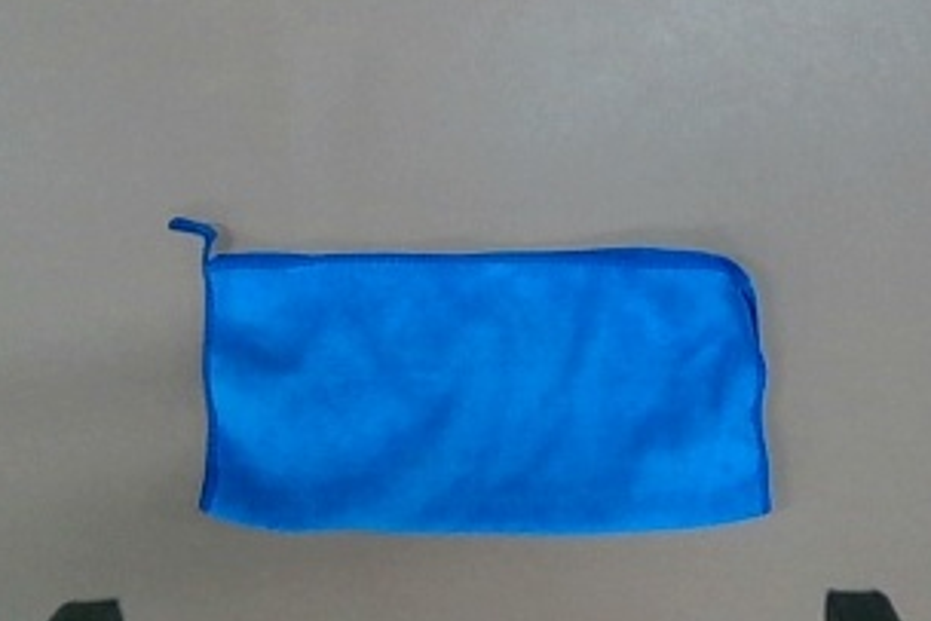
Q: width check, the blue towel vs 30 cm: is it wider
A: No.
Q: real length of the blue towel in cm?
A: Around 29.1 cm.
